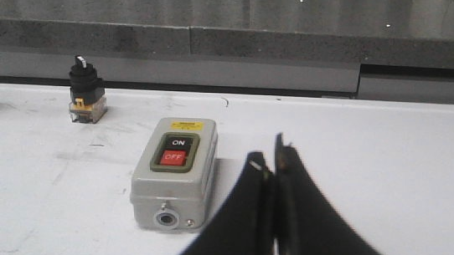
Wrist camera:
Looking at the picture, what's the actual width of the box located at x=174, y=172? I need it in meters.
About 0.066 m
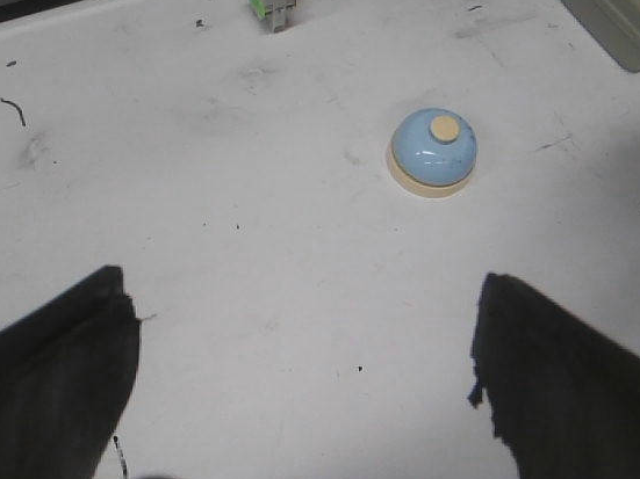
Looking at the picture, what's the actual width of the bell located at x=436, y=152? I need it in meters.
About 0.060 m
